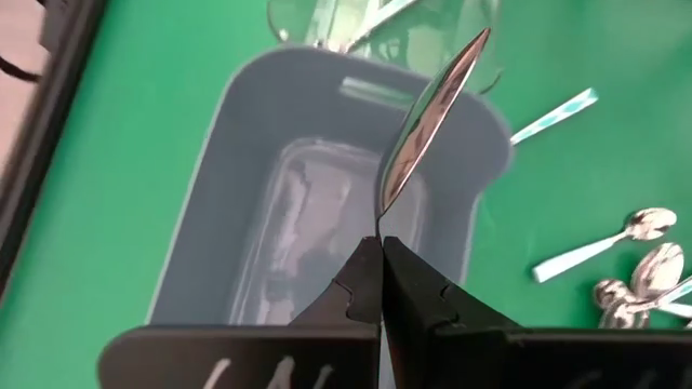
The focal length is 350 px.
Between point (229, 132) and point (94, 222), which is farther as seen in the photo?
point (94, 222)

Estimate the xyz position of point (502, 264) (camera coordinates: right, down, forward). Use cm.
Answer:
(14.3, 6.2, 32.6)

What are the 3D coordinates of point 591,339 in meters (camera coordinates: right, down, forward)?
(0.024, 0.014, 0.035)

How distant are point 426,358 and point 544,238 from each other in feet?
1.052

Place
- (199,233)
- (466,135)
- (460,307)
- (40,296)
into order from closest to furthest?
(460,307)
(199,233)
(466,135)
(40,296)

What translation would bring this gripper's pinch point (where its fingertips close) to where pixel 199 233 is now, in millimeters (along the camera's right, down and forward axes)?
(-102, 3, 104)

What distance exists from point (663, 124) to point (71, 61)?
591 mm

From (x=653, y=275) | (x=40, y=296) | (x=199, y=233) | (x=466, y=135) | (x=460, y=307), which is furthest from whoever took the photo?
(x=653, y=275)

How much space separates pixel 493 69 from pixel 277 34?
8.86 inches

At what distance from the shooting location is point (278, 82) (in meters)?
0.236

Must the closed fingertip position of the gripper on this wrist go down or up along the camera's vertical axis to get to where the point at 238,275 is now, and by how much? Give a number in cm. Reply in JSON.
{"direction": "down", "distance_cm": 4.5}

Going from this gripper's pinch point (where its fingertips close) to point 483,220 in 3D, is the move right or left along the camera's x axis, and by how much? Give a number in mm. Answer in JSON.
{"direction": "right", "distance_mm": 118}

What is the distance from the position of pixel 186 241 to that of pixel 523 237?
0.292m

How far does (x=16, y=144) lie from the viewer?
11.47 inches

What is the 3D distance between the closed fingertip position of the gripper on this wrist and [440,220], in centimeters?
19.7

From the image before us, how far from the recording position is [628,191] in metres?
0.353

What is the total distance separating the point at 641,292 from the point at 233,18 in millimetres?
469

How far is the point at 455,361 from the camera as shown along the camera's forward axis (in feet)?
0.168

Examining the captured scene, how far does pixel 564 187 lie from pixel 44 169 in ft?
1.579

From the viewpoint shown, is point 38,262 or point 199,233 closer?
point 199,233

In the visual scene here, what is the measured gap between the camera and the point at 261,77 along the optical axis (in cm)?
22.2

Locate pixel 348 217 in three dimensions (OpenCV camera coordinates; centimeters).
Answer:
(0.0, 1.8, 31.5)

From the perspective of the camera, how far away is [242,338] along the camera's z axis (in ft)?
0.116

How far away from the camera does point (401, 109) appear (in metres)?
0.255

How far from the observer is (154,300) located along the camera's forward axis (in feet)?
0.591

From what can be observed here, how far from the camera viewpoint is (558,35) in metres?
0.386

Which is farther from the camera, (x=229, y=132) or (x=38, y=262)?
(x=38, y=262)
